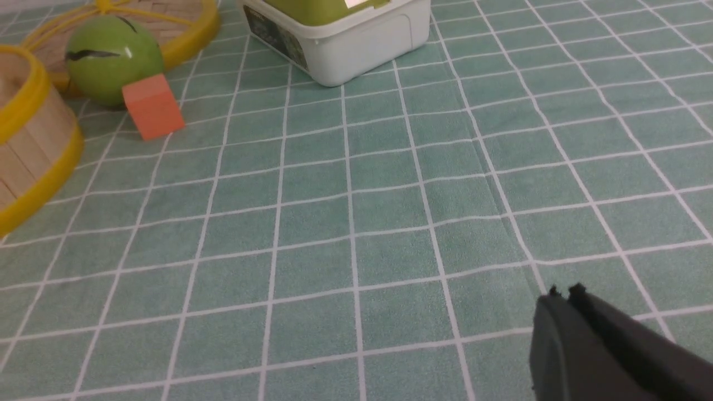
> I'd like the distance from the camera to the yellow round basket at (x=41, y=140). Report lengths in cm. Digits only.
37.3
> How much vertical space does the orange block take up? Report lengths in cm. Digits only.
3.5
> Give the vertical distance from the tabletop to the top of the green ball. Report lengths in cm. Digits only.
7.1
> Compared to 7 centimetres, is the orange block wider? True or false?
false
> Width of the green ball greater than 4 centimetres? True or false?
true
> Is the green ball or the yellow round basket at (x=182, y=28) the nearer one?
green ball
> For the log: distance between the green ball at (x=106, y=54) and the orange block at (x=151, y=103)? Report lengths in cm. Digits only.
6.1
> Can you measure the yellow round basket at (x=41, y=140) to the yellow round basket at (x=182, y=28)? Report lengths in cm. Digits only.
21.6
